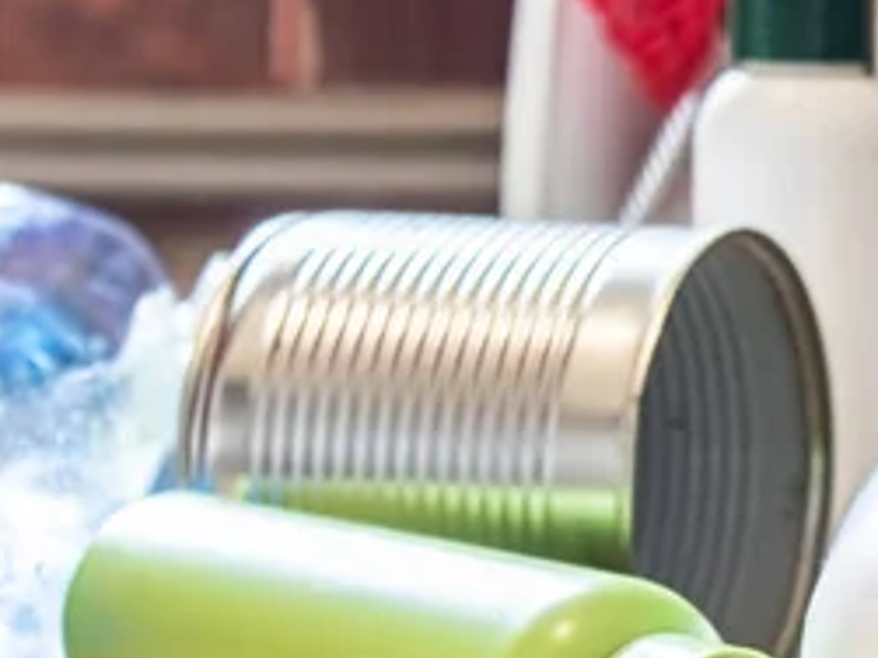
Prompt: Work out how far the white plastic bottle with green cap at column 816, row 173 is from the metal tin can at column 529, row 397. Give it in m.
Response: 0.120

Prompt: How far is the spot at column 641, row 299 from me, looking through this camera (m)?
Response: 0.949

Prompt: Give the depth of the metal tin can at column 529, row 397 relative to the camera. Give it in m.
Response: 0.943

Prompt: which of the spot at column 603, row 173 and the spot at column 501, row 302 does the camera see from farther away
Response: spot at column 603, row 173

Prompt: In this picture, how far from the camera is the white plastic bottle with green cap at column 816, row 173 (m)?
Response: 1.038

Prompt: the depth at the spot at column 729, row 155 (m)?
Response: 1.041

